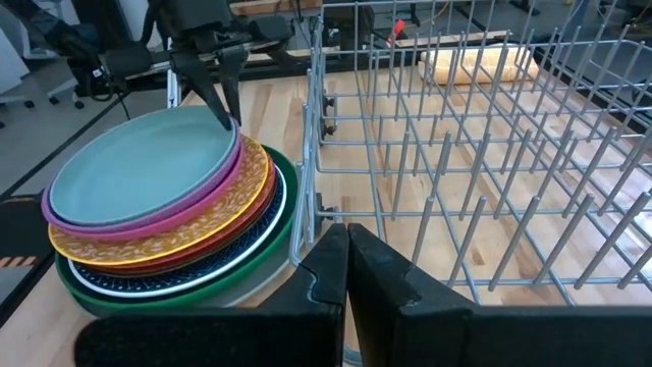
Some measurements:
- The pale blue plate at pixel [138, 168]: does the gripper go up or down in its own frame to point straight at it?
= down
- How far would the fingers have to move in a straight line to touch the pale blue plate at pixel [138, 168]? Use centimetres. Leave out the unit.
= 33.1
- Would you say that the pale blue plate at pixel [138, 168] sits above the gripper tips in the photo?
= yes
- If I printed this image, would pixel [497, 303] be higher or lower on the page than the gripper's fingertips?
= lower
